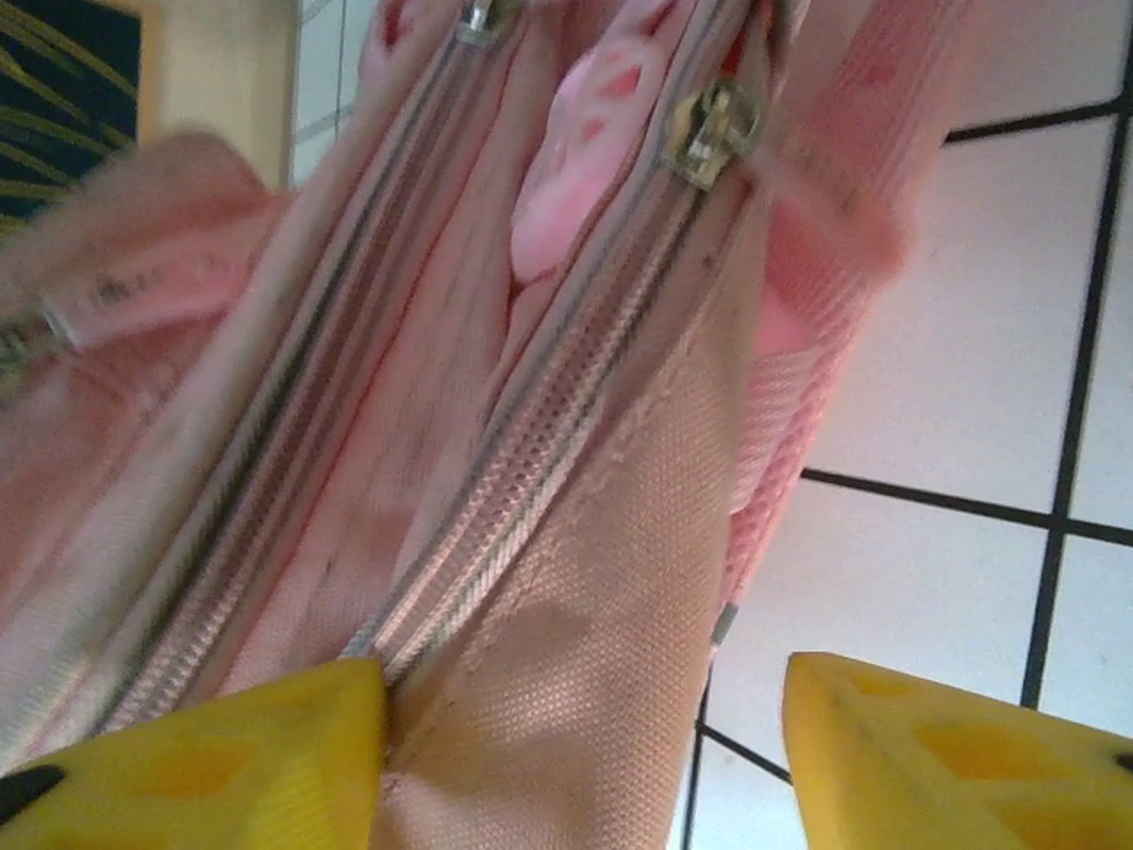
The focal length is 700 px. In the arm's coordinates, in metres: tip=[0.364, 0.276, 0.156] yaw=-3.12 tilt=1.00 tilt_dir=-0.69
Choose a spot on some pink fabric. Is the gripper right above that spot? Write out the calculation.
Pink fabric: pixel (602, 567)
Where the gripper would land: (581, 690)
Offset right in the image ≈ 0.003 m
Offset up in the image ≈ 0.016 m
Image right, in the arm's axes = (cos(yaw), sin(yaw)) = (cos(-3.12), sin(-3.12)) = (-1.000, -0.022)
Image up, in the arm's axes = (-sin(yaw), cos(yaw)) = (0.022, -1.000)
Move = offset right * image right + offset up * image up = 0.003 * (-1.000, -0.022) + 0.016 * (0.022, -1.000) = (-0.003, -0.016) m
New position = tip + move = (0.364, 0.276) + (-0.003, -0.016) = (0.361, 0.260) m
Distance to move = sqrt((-0.003)^2 + (-0.016)^2) = 0.016 m
Lined up (within 0.02 m)? 0.016 < 0.02, so yes
